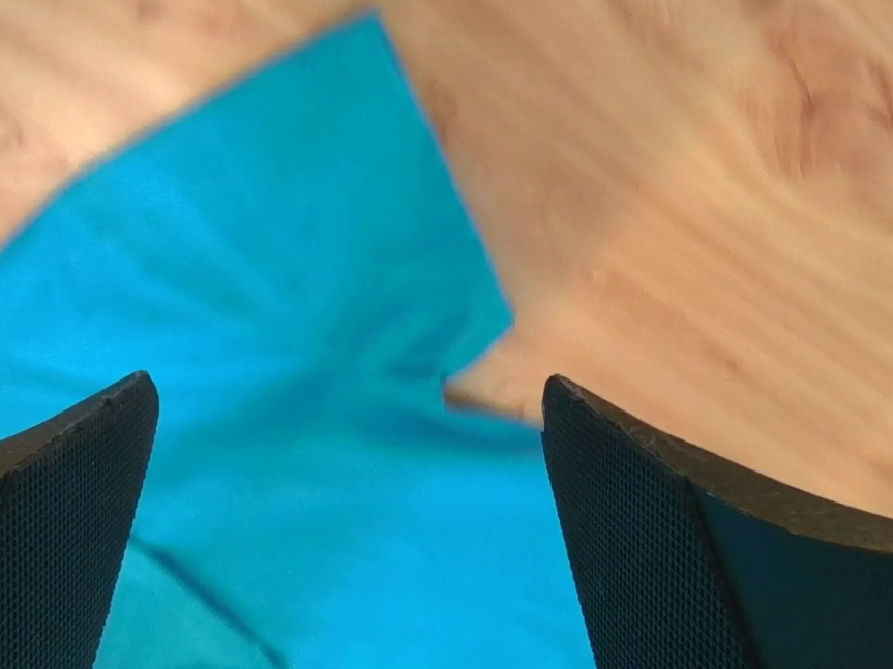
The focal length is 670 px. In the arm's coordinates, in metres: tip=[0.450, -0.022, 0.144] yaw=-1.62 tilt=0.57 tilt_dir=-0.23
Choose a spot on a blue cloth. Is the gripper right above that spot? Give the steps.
Blue cloth: pixel (252, 264)
Where the gripper would land: (313, 249)
Error right in the picture ≈ -0.024 m
Error up in the picture ≈ -0.006 m
Picture right, in the arm's axes = (cos(yaw), sin(yaw)) = (cos(-1.62), sin(-1.62)) = (-0.049, -0.999)
Picture up, in the arm's axes = (-sin(yaw), cos(yaw)) = (0.999, -0.049)
Move = error right * picture right + error up * picture up = -0.024 * (-0.049, -0.999) + (-0.006) * (0.999, -0.049) = (-0.005, 0.024) m
New position = tip + move = (0.450, -0.022) + (-0.005, 0.024) = (0.445, 0.002) m
Distance to move = sqrt((-0.005)^2 + 0.024^2) = 0.025 m
Lined up (within 0.02 m)? 0.025 >= 0.02, so no
